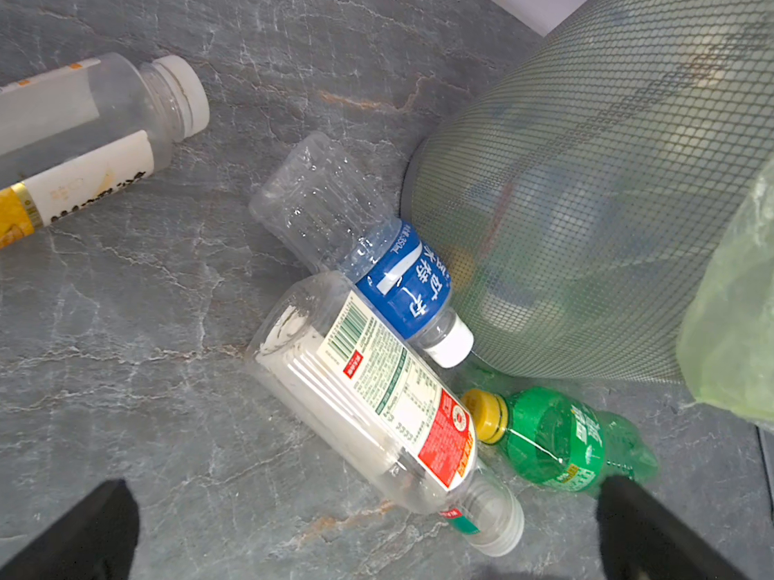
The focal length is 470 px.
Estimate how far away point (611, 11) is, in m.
0.23
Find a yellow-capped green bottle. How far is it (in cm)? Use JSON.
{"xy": [567, 444], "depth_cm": 31.3}
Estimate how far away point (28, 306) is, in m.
0.23
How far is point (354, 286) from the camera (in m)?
0.25
